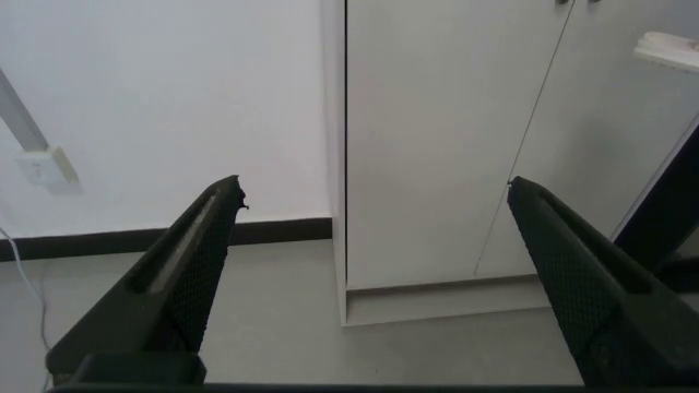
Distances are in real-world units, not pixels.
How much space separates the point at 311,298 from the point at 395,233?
278 millimetres

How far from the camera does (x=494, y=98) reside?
377 mm

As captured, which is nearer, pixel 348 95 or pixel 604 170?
pixel 348 95

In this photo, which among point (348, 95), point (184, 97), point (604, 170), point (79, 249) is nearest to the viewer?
point (348, 95)

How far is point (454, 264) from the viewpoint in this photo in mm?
555

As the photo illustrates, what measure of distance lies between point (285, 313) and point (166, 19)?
0.519 m

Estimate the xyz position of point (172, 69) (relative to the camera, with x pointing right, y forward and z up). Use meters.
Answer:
(-0.270, 0.544, 0.203)

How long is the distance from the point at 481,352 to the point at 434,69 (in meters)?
0.506

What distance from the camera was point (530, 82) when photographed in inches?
14.57

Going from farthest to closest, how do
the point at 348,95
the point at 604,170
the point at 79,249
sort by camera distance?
the point at 79,249 → the point at 604,170 → the point at 348,95

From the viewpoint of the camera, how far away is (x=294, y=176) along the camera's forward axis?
2.246ft

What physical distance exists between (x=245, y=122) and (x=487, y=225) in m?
0.424

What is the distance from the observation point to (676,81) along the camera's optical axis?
1.255 feet

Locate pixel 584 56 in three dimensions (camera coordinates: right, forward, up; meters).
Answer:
(0.244, 0.359, 0.148)

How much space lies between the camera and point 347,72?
33.8 centimetres

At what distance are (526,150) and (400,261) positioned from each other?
23.1 cm

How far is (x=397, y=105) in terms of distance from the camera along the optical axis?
36.7 centimetres

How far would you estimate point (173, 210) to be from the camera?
2.297 feet

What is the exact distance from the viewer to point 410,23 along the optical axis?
31.8 centimetres

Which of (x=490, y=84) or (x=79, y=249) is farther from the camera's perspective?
(x=79, y=249)

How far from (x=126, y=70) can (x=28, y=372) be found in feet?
1.727

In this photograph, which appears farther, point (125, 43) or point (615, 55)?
point (125, 43)

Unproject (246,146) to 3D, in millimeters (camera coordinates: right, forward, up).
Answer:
(-181, 636, 96)
